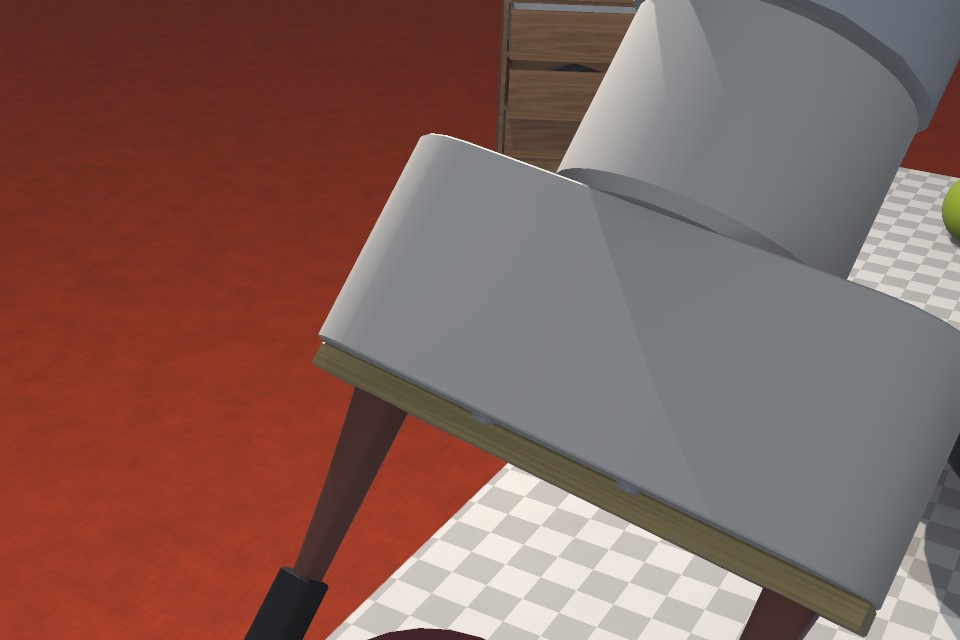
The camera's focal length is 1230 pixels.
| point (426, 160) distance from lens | 270mm |
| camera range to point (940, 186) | 1203mm |
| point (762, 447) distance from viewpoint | 225mm |
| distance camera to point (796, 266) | 233mm |
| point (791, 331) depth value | 230mm |
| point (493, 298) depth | 253mm |
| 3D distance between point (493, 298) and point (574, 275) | 18mm |
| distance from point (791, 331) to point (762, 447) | 23mm |
